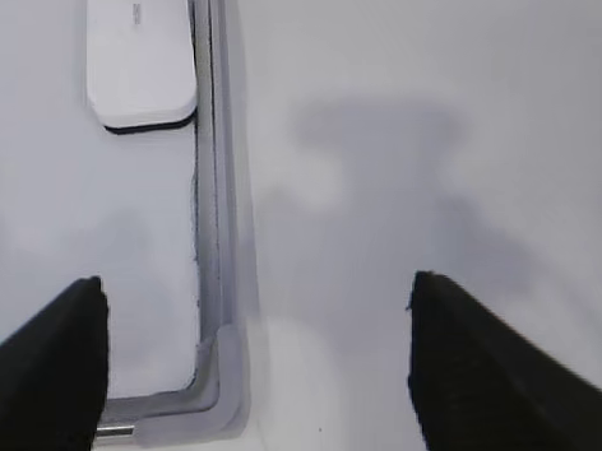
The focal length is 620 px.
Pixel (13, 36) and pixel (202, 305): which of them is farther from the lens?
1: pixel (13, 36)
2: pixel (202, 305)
1
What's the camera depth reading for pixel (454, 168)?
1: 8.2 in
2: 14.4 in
2
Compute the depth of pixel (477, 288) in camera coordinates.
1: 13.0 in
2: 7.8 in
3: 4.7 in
1
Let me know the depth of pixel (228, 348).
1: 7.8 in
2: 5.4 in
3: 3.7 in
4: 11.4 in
4
